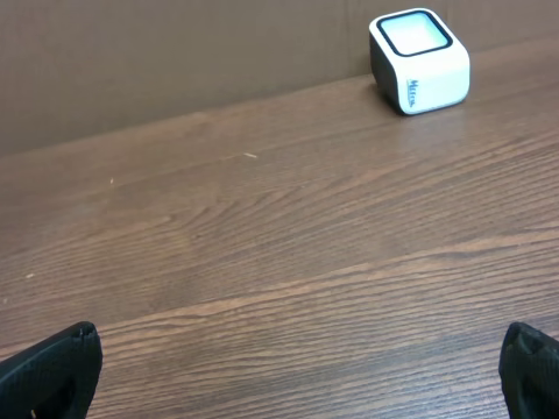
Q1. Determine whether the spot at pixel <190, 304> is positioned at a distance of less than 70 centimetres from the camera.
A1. yes

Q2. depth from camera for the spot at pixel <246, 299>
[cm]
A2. approx. 28 centimetres

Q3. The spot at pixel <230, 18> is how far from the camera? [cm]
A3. approx. 53 centimetres

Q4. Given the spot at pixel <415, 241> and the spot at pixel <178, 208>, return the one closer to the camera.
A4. the spot at pixel <415, 241>

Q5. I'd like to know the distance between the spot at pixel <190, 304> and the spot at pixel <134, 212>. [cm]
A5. approx. 16 centimetres

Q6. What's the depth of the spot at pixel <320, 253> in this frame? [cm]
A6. approx. 30 centimetres

